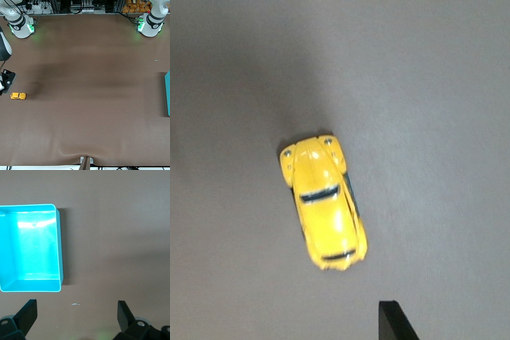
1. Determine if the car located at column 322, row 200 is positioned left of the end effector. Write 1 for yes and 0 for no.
0
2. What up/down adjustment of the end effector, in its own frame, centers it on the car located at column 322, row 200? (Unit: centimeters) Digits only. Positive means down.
-3.1
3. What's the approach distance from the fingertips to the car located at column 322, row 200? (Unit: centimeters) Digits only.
8.3
